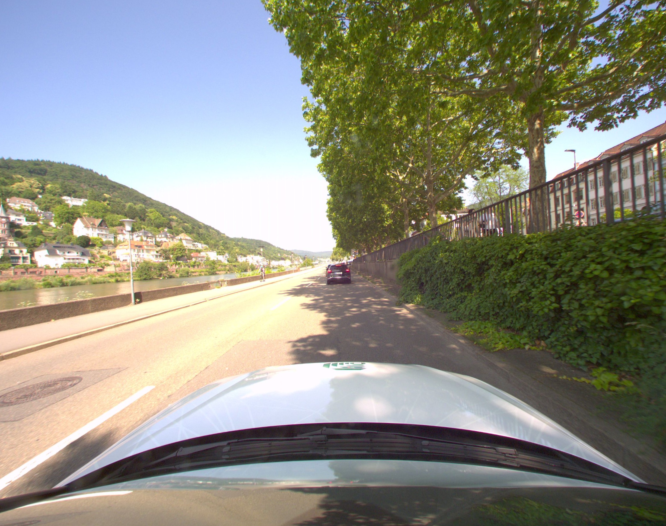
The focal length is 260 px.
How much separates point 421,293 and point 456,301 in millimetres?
2714

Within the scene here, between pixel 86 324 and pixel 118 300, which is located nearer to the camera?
pixel 86 324

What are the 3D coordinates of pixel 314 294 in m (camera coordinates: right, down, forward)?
(-0.95, 1.60, 13.72)

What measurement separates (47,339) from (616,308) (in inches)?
431

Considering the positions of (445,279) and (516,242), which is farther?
(445,279)

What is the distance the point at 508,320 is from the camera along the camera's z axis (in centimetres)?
473

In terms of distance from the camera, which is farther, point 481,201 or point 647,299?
point 481,201

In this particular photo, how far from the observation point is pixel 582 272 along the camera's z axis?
288 centimetres

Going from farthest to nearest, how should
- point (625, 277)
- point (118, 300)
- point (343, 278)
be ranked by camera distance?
point (343, 278)
point (118, 300)
point (625, 277)

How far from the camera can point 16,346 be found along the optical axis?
20.4ft

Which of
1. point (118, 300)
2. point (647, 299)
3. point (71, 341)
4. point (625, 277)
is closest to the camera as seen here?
point (647, 299)

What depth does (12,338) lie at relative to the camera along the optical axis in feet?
22.8

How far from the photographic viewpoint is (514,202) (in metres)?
4.95

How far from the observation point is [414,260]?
9109 millimetres

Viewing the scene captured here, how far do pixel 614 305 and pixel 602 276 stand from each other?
1.04 ft

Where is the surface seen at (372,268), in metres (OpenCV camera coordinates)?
(4.21, 0.58, 27.68)

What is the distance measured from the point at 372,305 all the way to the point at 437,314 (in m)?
3.39

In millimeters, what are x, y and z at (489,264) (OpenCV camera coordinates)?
(2916, 25, 4807)

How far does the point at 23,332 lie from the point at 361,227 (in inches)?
1058

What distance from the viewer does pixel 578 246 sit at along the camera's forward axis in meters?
2.99

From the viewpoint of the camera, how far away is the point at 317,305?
988 cm

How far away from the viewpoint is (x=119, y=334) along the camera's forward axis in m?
7.27

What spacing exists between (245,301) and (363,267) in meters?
28.2
